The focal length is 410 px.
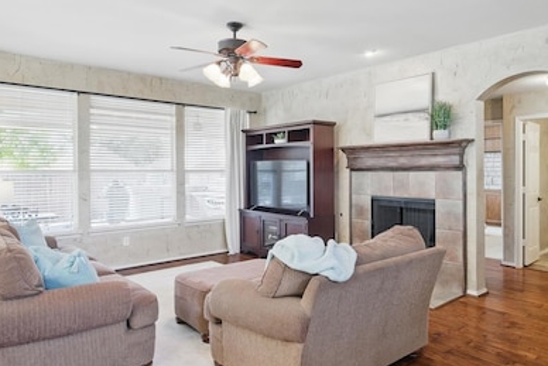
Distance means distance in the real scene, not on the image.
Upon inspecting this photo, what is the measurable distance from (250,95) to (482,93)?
384 cm

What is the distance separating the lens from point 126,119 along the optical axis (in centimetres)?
577

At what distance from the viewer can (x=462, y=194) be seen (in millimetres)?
4438

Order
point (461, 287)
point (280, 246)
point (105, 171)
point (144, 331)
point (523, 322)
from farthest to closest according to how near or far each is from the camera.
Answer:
1. point (105, 171)
2. point (461, 287)
3. point (523, 322)
4. point (144, 331)
5. point (280, 246)

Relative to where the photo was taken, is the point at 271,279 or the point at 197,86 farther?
the point at 197,86

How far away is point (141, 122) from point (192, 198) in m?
1.37

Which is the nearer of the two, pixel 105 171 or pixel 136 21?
pixel 136 21

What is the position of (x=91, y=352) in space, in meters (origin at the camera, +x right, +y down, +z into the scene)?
(-1.10, 1.02, 2.56)

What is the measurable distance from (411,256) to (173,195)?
4321mm

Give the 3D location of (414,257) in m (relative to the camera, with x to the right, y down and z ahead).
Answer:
(0.90, 0.48, 2.63)

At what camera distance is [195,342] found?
130 inches

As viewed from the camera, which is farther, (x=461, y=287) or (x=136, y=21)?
(x=461, y=287)

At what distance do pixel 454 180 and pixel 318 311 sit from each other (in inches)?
119

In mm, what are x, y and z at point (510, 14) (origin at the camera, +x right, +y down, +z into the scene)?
(2074, -1474, 3517)

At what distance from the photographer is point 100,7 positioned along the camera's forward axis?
347 centimetres

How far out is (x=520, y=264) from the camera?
5.63m

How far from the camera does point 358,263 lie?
235 centimetres

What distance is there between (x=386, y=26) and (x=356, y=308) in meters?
2.71

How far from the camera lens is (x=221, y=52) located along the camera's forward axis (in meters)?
3.58

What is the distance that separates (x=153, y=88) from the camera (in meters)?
5.97

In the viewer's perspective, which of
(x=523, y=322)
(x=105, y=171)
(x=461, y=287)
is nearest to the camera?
(x=523, y=322)

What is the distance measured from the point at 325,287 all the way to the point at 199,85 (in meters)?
4.97

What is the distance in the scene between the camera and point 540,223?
6199 mm
